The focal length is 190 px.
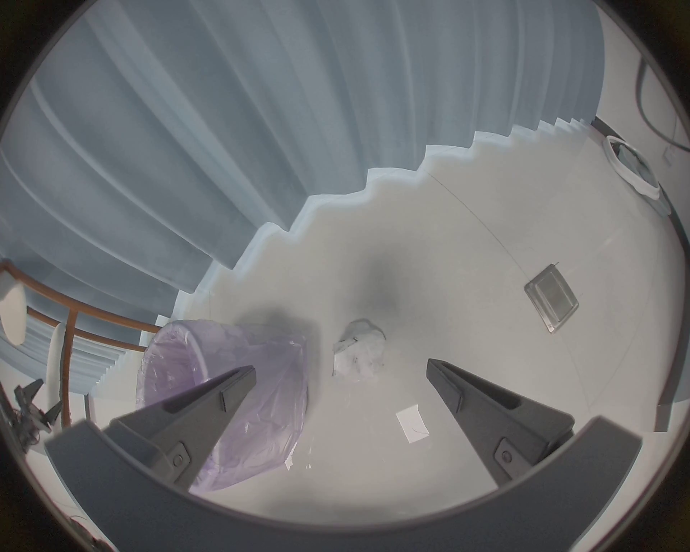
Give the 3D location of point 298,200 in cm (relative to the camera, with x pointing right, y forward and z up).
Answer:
(-12.9, 48.8, 21.2)

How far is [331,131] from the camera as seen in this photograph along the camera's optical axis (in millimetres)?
341

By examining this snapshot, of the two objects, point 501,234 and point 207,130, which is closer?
point 207,130

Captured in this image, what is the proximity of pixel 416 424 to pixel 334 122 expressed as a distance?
60.4 cm

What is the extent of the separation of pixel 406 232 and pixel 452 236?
0.106 m

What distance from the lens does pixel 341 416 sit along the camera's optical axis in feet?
0.995

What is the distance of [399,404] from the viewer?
28.4 centimetres

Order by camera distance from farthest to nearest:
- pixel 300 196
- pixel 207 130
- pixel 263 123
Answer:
pixel 300 196
pixel 263 123
pixel 207 130

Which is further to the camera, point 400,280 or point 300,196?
point 300,196

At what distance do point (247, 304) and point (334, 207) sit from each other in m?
0.368

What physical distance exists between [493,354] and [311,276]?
1.374 feet

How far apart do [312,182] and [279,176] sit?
0.344 ft

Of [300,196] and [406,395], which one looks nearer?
[406,395]

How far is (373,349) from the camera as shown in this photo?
0.304 metres

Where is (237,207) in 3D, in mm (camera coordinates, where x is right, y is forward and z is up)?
(-294, 452, 190)

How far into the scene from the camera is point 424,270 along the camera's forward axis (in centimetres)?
36.7

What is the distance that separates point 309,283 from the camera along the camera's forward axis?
0.442 metres

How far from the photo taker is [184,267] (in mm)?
477

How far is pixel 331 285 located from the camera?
0.421 m

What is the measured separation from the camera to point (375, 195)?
48.7cm

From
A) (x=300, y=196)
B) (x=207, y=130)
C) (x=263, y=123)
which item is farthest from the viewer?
(x=300, y=196)

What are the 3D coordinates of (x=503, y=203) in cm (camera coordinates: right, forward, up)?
(39.9, 35.7, 18.2)

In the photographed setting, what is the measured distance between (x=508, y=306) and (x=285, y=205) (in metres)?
0.553
